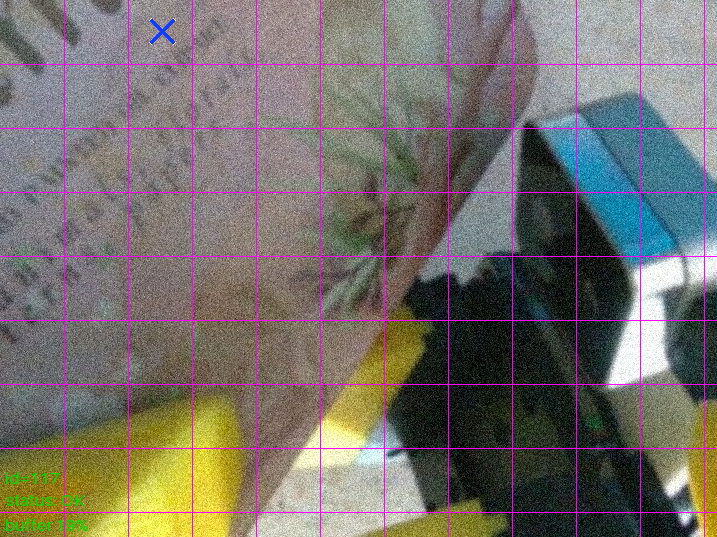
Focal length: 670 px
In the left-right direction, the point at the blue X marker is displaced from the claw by 1.6 in to the left.
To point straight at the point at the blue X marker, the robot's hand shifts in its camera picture up.
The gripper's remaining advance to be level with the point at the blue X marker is 0.9 in.
